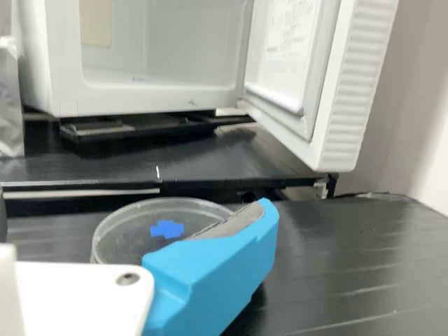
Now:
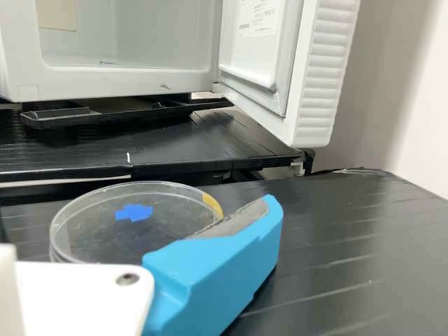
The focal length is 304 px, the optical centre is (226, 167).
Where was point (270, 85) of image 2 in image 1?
[297, 109]
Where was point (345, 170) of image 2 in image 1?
[369, 194]
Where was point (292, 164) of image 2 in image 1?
[315, 184]
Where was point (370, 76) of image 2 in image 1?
[397, 102]
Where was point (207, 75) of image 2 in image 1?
[232, 93]
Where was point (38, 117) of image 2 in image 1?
[76, 131]
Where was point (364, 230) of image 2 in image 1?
[389, 258]
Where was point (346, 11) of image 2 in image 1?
[376, 44]
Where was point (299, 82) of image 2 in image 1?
[327, 109]
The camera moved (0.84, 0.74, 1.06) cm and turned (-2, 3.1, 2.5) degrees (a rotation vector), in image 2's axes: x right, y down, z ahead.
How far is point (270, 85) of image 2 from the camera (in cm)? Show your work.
In image 1: (297, 109)
Lens distortion: small
Corrected for the turn = (297, 109) rotated by (2, -3.1, -2.5) degrees = (278, 96)
Shift in y = 96 - 85 = 11 px
Pixels from centre = 96 - 167 = -71 px
Depth = (focal length * move down - pixels from centre * move ahead) / shift = (304 * 0.74 - (-71) * 1.06) / 11 = (224.96 - (-75.26)) / 11 = 300.22 / 11 = 27.3 cm
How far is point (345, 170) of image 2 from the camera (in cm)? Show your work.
In image 1: (369, 194)
Lens distortion: small
Corrected for the turn = (369, 194) rotated by (2, -3.1, -2.5) degrees = (350, 177)
Shift in y = 177 - 170 = 7 px, too small to triangulate
Depth by eye: about 29.5 cm
